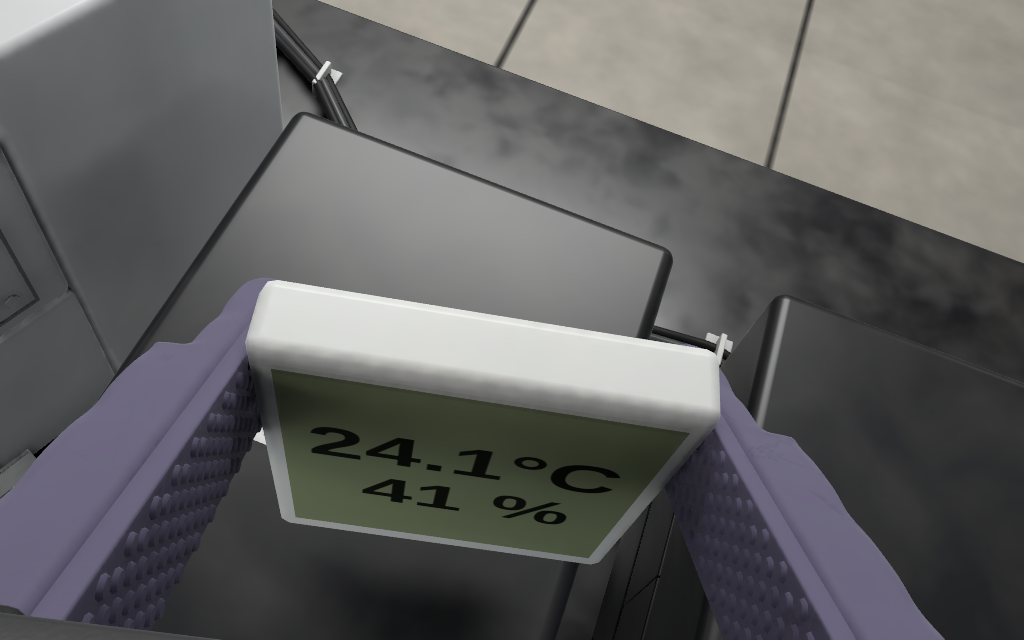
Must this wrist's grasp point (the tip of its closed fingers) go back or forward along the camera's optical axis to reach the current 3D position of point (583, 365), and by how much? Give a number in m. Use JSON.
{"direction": "back", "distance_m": 0.049}

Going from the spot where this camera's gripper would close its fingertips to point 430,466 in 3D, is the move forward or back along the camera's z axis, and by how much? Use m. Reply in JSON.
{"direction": "back", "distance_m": 0.022}

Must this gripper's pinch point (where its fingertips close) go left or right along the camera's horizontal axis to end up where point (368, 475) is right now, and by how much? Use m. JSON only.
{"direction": "left", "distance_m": 0.023}

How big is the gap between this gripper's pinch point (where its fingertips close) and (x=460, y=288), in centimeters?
12.0

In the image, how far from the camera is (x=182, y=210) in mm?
433

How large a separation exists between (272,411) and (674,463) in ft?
0.256

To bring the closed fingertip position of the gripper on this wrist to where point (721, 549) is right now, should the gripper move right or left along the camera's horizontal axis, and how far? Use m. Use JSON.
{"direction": "right", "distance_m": 0.043}

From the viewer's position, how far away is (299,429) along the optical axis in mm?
176

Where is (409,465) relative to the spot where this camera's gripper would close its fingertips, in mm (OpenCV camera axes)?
(-13, 21, -21)

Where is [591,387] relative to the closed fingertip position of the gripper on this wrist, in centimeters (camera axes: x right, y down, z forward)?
(2.2, 0.2, -5.1)

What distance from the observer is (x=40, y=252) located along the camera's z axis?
0.373 meters

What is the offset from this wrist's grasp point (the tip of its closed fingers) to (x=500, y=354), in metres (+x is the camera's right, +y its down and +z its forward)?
(0.006, -0.003, -0.051)

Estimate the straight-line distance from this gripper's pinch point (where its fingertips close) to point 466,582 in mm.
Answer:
95

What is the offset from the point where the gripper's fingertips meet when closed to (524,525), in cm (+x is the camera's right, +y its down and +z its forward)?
(1.1, 3.9, 0.4)

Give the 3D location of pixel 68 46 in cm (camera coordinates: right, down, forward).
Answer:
(-15.8, -9.8, 31.8)

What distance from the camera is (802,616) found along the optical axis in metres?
0.117

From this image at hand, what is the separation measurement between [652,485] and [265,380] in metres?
0.081

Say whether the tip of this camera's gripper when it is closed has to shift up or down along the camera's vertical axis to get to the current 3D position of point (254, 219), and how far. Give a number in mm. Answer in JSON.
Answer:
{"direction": "up", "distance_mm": 46}

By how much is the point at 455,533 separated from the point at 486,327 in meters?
0.082

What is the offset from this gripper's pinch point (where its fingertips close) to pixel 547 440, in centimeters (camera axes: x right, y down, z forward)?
(1.5, 1.3, -3.9)
